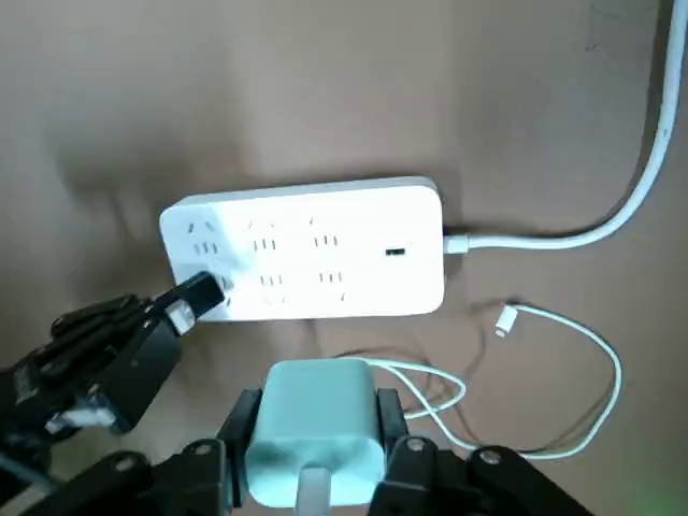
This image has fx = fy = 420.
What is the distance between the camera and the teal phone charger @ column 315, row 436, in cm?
12.2 centimetres
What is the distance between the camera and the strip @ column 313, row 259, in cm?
27.1 centimetres
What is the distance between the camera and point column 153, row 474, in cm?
10.6 centimetres
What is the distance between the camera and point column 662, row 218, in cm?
26.7 centimetres
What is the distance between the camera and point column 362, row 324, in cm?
32.0 centimetres
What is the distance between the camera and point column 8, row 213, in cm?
31.1 centimetres
